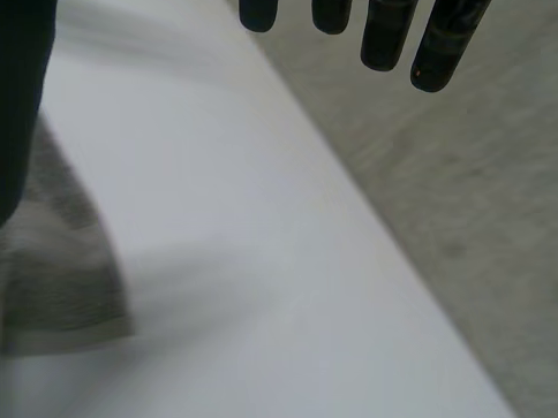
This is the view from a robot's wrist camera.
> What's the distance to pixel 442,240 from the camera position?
Estimated at 28.9 in.
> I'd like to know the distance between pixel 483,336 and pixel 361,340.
I get 10.9 in.
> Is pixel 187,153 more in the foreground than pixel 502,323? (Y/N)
Y
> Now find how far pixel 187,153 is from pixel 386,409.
Roughly 14.0 in.
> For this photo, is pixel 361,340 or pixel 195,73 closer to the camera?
I'd say pixel 361,340.
